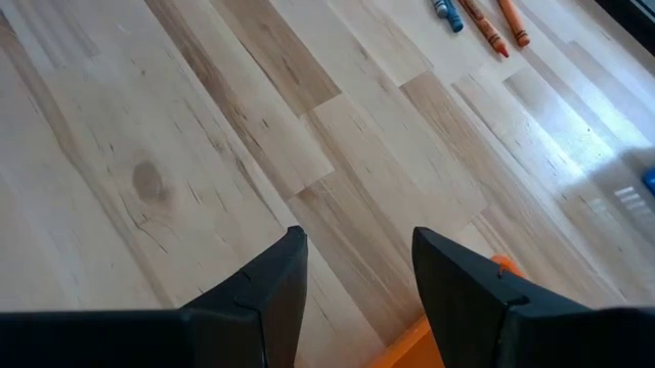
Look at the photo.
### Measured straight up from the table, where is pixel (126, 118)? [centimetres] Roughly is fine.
It's 0 centimeters up.

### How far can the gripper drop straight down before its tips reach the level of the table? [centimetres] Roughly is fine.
I'd estimate 11 centimeters.

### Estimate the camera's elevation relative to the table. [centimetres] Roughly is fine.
The camera is at 22 centimeters.

